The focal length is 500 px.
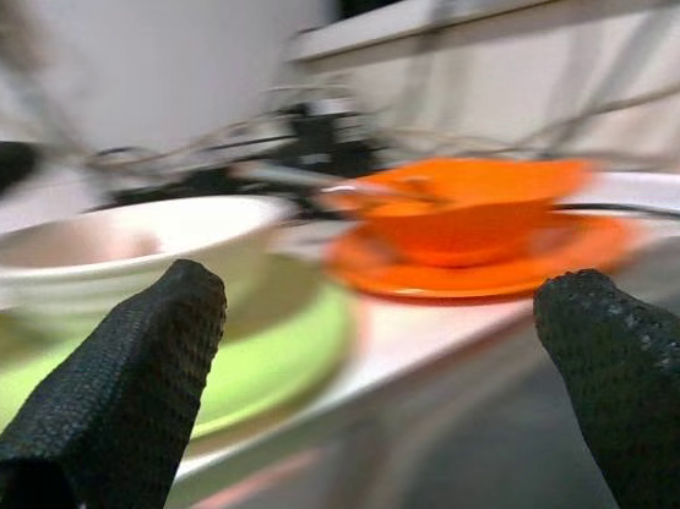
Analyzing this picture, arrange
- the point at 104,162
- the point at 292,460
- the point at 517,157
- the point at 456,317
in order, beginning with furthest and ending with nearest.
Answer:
1. the point at 104,162
2. the point at 517,157
3. the point at 456,317
4. the point at 292,460

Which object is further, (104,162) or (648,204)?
(104,162)

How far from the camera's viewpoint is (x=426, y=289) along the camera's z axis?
0.294 meters

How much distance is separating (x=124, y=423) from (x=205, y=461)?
13.3cm

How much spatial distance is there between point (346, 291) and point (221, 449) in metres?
0.151

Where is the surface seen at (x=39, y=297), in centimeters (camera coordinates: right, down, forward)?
(-12.2, 1.8, 20.2)

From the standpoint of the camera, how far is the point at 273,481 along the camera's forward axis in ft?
0.568

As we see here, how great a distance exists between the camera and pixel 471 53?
0.549 metres

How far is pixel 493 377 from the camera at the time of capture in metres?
0.227

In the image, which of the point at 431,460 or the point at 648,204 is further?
the point at 648,204

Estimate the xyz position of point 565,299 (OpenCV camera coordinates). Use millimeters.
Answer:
(42, 8, 90)

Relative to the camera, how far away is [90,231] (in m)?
0.310

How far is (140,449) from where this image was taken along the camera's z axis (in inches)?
2.60

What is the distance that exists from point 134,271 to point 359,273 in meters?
0.172

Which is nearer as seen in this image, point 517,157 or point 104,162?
point 517,157

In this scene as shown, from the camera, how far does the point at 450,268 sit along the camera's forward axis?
33.3 cm

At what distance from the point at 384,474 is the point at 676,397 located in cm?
13.3

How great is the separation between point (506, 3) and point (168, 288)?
50.8cm

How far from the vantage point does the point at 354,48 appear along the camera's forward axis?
717mm

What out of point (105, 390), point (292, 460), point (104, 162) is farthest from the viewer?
point (104, 162)

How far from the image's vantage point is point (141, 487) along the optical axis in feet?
0.218

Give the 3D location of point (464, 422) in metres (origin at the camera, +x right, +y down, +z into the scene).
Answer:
(0.054, 0.073, 0.211)

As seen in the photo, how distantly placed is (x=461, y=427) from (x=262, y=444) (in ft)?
0.275
